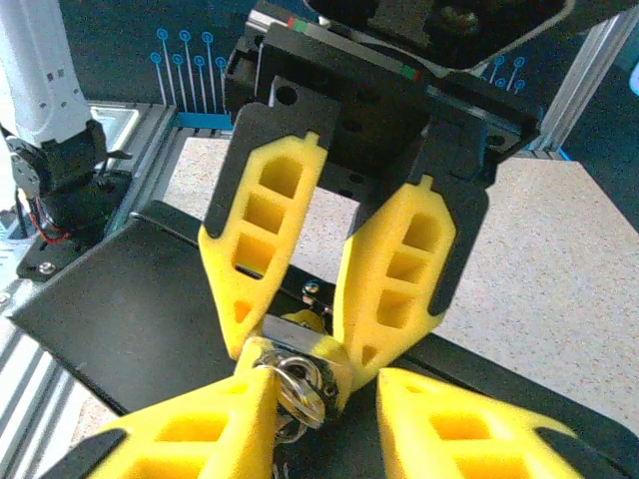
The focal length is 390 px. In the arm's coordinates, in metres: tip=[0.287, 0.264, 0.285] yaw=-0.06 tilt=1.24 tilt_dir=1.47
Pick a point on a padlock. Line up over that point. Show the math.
Padlock: at (298, 336)
Spot straight below the gripper: (323, 399)
Offset right in the image ≈ -0.007 m
Offset up in the image ≈ 0.019 m
Image right, in the arm's axes = (cos(yaw), sin(yaw)) = (cos(-0.06), sin(-0.06)) = (0.998, -0.060)
Image up, in the arm's axes = (-sin(yaw), cos(yaw)) = (0.060, 0.998)
Move = offset right × image right + offset up × image up = -0.007 × (0.998, -0.060) + 0.019 × (0.060, 0.998) = (-0.006, 0.019) m
Goal = tip + move = (0.287, 0.264) + (-0.006, 0.019) = (0.281, 0.283) m
Distance to move = √((-0.006)² + 0.019²) = 0.01992 m
Lined up before moving (within 0.02 m)? 0.01992 < 0.02, so yes
